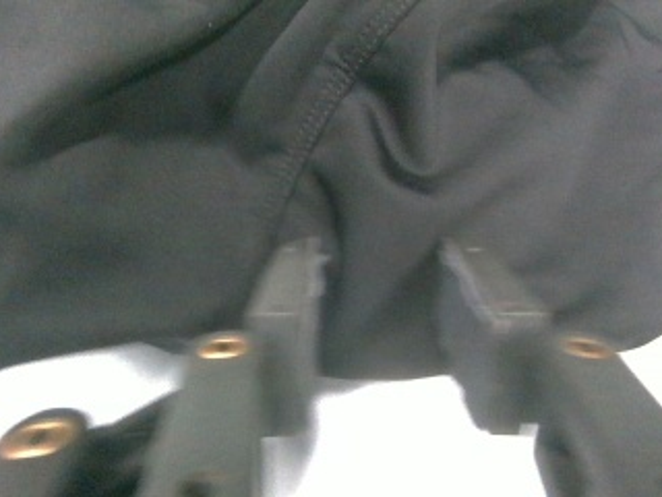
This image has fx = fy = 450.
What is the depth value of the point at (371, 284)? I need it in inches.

3.8

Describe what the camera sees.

A large piece of dark grey or black fabric with a stitched seam fills most of the view, above a bright white surface. Two dark gripper fingers reach up from the bottom to the lower part of the fabric, and brass-coloured fasteners show on the gripper.

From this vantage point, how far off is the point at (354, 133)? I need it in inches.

3.8

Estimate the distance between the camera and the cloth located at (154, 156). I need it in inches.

4.1

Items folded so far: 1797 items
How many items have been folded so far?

So far, 1797 items have been folded.

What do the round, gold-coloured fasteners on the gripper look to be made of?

Metal, possibly brass

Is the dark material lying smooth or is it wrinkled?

It is wrinkled, with several loose folds.

